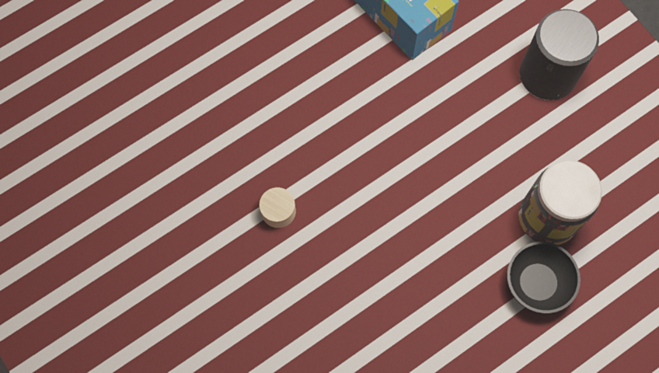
Between the bowl at [543, 277] and the jar at [560, 202], what's the distance? Tell me briefly.
=> The distance separating the bowl at [543, 277] and the jar at [560, 202] is roughly 12.6 cm.
Tell me how far into the scene the bowl at [543, 277] sits, measured from the camera. Tell me briefly.
=> Measured from the camera, the bowl at [543, 277] is 108.3 cm away.
Say the depth of the can at [559, 54]. Tell me briefly.
=> Relative to the camera, the can at [559, 54] sits at a depth of 105.6 cm.
I want to know how far the surface at [544, 235] is from the camera. Tell me briefly.
=> In this image, the depth of the surface at [544, 235] is roughly 106.3 cm.
How far away does the cylinder at [277, 207] sit from the point where this was shot? Tell me briefly.
=> The z-distance from the camera to the cylinder at [277, 207] is 108.6 cm.
